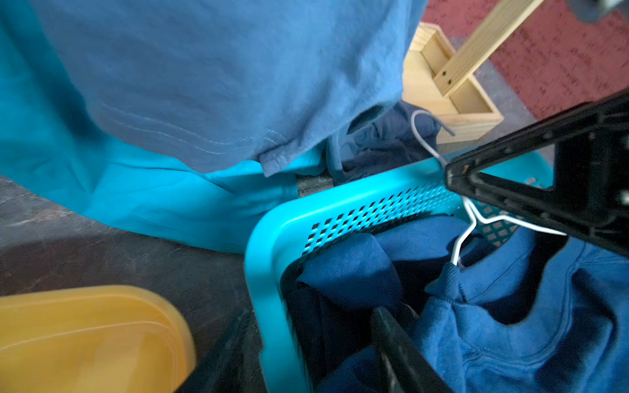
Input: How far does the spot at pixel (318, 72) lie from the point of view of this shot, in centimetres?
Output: around 9.4 centimetres
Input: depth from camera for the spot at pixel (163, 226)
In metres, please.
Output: around 0.194 metres
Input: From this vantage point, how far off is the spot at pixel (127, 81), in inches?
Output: around 2.9 inches
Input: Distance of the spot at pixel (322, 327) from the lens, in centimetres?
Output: around 16.1 centimetres
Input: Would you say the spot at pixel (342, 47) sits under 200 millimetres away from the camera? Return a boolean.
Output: true
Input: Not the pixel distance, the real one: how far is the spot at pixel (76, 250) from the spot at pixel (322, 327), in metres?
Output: around 0.206 metres
